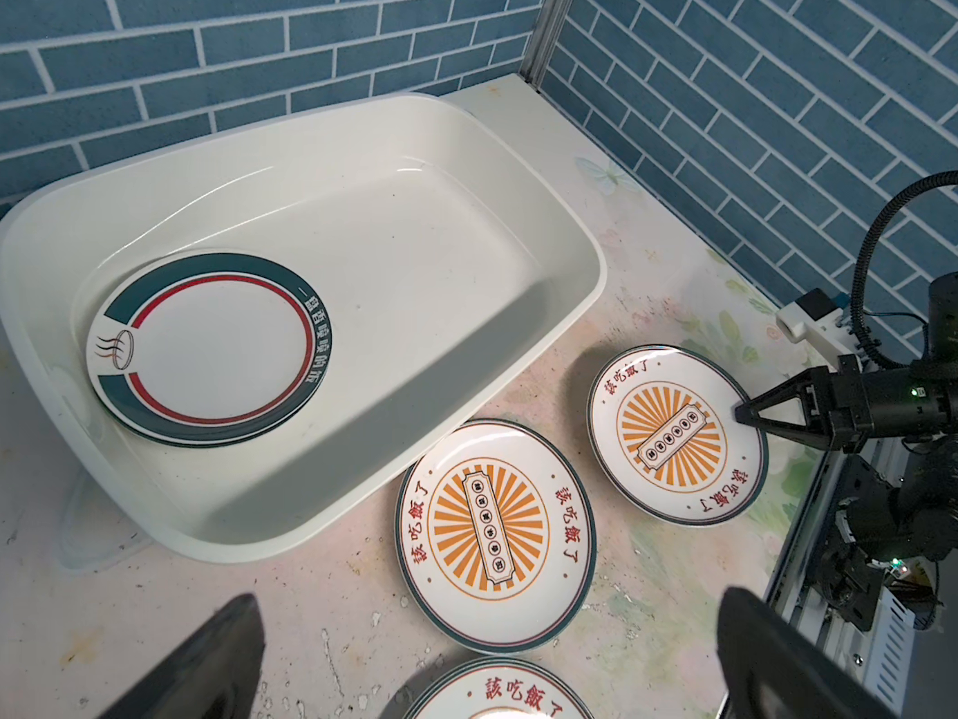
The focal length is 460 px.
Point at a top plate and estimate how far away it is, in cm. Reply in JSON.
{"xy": [208, 343], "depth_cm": 39.9}
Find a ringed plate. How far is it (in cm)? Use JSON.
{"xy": [493, 518], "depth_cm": 41.7}
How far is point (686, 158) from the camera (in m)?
0.78
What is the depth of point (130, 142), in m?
0.46
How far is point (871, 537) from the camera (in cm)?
48.5
